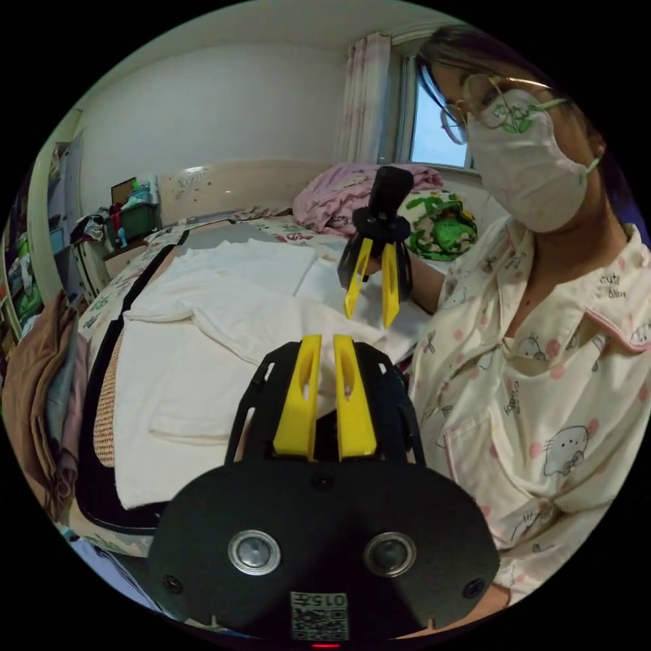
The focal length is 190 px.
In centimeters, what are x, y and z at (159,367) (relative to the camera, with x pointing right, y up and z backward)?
(-32.5, -6.7, -28.0)

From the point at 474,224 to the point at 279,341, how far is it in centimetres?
183.1

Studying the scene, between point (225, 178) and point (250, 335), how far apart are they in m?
2.938

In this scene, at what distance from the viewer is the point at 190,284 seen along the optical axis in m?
0.503

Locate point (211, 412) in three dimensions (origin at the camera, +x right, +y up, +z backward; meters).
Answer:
(-0.169, -0.115, -0.233)

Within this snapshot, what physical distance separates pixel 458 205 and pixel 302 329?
1.497 meters

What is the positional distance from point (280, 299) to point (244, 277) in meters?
0.190

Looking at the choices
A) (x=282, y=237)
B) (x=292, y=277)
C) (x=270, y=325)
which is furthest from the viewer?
(x=282, y=237)

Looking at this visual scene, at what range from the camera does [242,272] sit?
578mm

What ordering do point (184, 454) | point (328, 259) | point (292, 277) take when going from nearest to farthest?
1. point (184, 454)
2. point (292, 277)
3. point (328, 259)

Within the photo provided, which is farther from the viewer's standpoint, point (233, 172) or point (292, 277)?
point (233, 172)

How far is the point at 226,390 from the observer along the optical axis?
26.6 centimetres

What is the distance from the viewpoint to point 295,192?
2.419 metres

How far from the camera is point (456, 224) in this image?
3.582 ft

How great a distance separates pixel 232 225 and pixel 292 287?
63.92 inches

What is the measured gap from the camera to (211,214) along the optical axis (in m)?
2.091

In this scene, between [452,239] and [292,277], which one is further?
[452,239]

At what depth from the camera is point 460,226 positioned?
110.4 cm

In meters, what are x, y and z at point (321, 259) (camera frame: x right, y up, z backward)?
(-0.025, 0.290, -0.720)

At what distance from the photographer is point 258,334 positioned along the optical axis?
360 mm

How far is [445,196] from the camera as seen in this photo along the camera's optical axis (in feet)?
3.185

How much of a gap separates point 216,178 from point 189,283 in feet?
8.599

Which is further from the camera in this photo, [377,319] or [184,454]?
[377,319]
